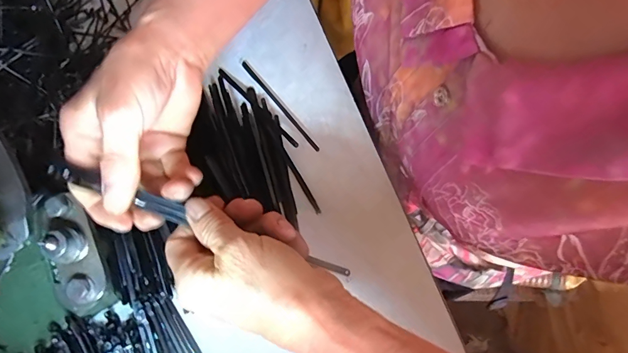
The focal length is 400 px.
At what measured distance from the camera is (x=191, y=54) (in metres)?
0.253

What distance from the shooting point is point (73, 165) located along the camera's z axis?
0.236m

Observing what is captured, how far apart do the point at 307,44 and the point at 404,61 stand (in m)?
0.118

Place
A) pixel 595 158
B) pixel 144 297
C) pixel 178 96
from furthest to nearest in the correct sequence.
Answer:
pixel 144 297 → pixel 178 96 → pixel 595 158

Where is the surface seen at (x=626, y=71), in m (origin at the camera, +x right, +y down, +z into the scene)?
(0.110, -0.037, 0.142)

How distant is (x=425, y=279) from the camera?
29.8cm

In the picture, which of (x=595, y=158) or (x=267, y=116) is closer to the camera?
(x=595, y=158)

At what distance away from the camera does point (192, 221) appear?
22.8cm

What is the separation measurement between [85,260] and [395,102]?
0.238 meters

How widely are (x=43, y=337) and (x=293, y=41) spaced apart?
0.293m

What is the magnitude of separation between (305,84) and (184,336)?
216mm

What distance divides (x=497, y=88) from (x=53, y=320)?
1.035 ft

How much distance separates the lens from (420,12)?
0.228 meters

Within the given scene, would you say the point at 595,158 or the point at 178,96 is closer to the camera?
the point at 595,158

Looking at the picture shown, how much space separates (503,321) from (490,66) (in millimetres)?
991

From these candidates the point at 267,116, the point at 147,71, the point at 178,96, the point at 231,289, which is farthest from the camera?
the point at 267,116

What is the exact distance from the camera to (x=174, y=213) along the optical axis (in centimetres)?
23.8

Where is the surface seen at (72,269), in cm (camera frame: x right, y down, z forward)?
(-16.5, 6.4, 26.9)

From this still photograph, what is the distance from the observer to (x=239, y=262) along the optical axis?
0.194 metres

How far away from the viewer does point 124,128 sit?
223 mm

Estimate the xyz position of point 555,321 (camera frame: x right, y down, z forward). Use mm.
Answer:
(475, 287, 780)

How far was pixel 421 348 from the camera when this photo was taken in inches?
7.91
